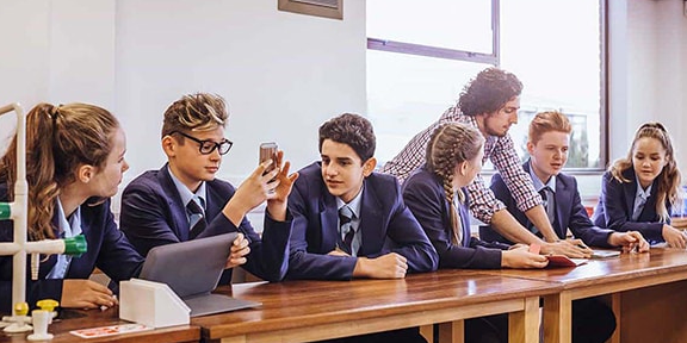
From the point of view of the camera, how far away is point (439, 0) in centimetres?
445

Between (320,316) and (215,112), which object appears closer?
(320,316)

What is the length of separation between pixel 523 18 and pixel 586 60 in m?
0.70

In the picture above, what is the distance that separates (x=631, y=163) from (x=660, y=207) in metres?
0.23

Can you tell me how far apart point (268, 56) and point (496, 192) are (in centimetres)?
117

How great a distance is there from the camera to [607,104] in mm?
5373

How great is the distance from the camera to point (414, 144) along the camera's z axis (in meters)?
3.01

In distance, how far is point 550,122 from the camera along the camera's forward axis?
3.20 meters

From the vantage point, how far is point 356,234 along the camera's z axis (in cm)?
234

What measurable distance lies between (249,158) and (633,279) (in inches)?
67.0

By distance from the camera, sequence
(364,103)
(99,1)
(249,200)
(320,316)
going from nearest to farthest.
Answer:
(320,316) → (249,200) → (99,1) → (364,103)

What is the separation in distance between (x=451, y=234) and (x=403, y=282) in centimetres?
53

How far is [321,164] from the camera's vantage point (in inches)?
92.3

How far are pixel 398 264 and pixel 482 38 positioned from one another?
9.18 feet

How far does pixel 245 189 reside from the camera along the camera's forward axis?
1937 mm

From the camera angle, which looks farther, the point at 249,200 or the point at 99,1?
the point at 99,1

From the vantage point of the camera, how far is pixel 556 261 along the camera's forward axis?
245cm

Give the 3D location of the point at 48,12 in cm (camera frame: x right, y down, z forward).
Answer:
(-107, -58, 285)

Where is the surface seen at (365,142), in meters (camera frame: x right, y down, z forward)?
(0.06, -0.09, 2.30)

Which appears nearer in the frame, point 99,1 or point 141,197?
point 141,197

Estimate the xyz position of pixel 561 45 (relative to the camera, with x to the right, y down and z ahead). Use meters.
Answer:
(1.43, -0.83, 5.17)

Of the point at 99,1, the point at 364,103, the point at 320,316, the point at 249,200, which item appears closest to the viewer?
the point at 320,316

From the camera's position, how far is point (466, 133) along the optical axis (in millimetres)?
2555
